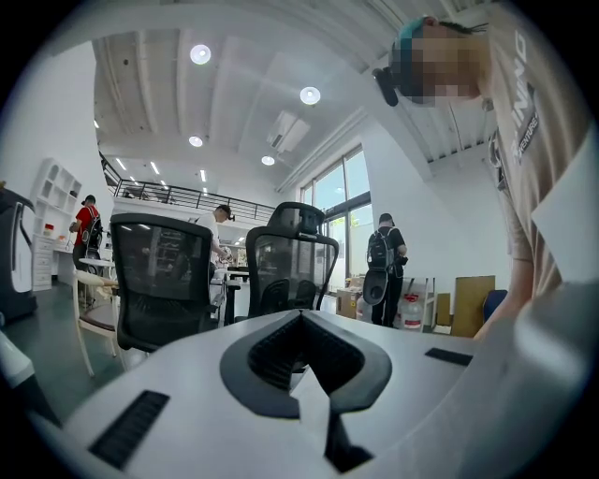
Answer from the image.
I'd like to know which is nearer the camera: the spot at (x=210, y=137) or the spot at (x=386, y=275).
spot at (x=386, y=275)
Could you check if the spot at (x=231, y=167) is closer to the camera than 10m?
Yep
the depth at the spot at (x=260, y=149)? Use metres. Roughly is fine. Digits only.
4.9
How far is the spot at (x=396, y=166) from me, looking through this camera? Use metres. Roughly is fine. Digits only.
2.4
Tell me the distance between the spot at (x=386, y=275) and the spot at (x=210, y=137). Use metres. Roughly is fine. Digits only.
7.0
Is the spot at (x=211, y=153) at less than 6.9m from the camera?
Yep
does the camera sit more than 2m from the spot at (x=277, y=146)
Yep
